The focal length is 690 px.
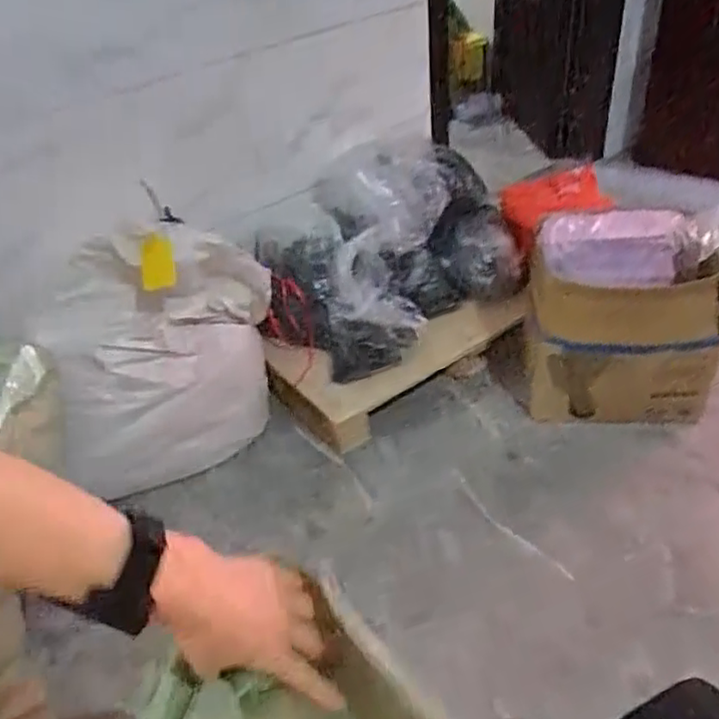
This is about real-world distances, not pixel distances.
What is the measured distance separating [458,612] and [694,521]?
0.535 metres

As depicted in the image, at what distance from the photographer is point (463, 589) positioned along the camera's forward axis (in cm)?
142.2

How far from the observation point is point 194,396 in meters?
1.604

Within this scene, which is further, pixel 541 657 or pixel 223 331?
pixel 223 331

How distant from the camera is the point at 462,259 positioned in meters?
1.875

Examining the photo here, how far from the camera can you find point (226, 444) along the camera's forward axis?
5.446 feet

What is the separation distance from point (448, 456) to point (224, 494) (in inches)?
21.13

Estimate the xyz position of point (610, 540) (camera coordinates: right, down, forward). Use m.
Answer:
(0.528, 0.381, 1.449)

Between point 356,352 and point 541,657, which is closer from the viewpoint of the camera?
point 541,657

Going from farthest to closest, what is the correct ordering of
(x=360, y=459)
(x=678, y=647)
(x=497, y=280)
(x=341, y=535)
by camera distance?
(x=497, y=280) > (x=360, y=459) > (x=341, y=535) > (x=678, y=647)

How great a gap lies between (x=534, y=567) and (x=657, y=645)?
261 millimetres

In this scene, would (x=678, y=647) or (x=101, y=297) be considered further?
(x=101, y=297)

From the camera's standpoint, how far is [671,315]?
1.480 meters

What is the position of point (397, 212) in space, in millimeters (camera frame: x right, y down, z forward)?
(98, -376, 1757)

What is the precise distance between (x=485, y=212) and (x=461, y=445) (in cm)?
62.5

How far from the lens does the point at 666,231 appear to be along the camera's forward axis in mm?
1501

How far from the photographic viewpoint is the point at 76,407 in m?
1.470

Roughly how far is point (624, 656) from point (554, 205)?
3.504 ft

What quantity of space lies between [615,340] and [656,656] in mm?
664

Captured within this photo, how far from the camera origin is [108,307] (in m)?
1.493

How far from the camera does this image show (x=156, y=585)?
38.0 cm

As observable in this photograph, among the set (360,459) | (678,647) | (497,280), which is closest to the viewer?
(678,647)

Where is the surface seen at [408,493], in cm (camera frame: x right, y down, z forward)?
(11.2, 30.9, 159.0)
